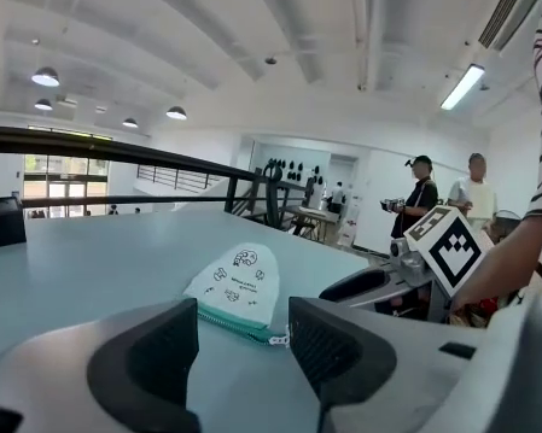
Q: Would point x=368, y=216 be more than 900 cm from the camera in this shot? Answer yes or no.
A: No.
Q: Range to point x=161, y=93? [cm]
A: 433.1 cm.
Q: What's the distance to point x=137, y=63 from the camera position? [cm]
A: 297.4 cm.
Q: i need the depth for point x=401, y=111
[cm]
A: 329.7 cm.
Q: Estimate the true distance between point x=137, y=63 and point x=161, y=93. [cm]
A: 135.9 cm.
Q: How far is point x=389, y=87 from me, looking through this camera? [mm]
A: 3157 mm.
